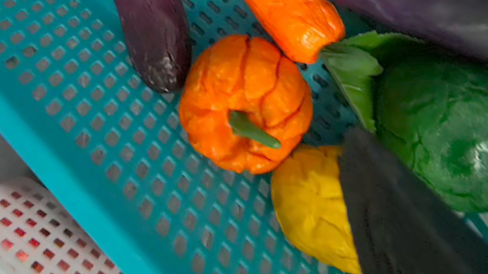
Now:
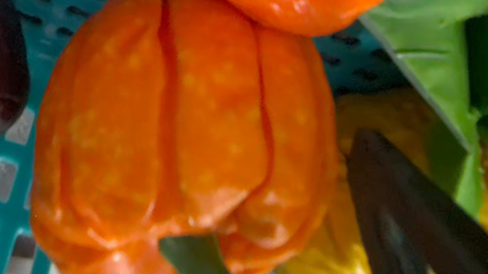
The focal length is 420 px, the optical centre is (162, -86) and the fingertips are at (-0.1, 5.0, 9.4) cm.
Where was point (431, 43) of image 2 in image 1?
[355, 83]
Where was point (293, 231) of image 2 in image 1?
[281, 119]
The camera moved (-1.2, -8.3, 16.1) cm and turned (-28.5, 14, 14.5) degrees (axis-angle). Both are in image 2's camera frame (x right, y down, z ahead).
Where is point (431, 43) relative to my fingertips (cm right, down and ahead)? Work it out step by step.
In image 1: (355, 83)
Lens distortion: small
Corrected for the turn = (355, 83) rotated by (28.5, -14, -14.5) degrees = (241, -172)
Disparity in y = -172 - 43 = -215 px
Pixels from centre = -172 - (-86) = -86 px
Depth = (focal length * move down - pixels from centre * move ahead) / disparity = (420 * (-8.3) - (-86) * 16.1) / (-215) = (-3486 - (-1384.6)) / (-215) = -2101.4 / (-215) = 9.8 cm
Right of the camera: about 6.3 cm
Down from the camera: about 2.8 cm
Offset = (right, down, depth) - fingertips = (6.3, 2.8, 9.8) - (-0.1, 5.0, 9.4) = (6.4, -2.2, 0.4) cm
Would closing now pinch that exact spot? no
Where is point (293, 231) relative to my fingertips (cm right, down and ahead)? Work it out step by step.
In image 1: (281, 119)
Lens distortion: small
Corrected for the turn = (281, 119) rotated by (28.5, -14, -14.5) degrees = (185, -125)
Disparity in y = -125 - 231 = -356 px
Pixels from centre = -125 - (-86) = -39 px
Depth = (focal length * move down - pixels from centre * move ahead) / disparity = (420 * (-8.3) - (-39) * 16.1) / (-356) = (-3486 - (-627.9)) / (-356) = -2858.1 / (-356) = 8.0 cm
Right of the camera: about 2.5 cm
Down from the camera: about 5.7 cm
Offset = (right, down, depth) - fingertips = (2.5, 5.7, 8.0) - (-0.1, 5.0, 9.4) = (2.6, 0.7, -1.4) cm
Would closing now pinch that exact spot? maybe
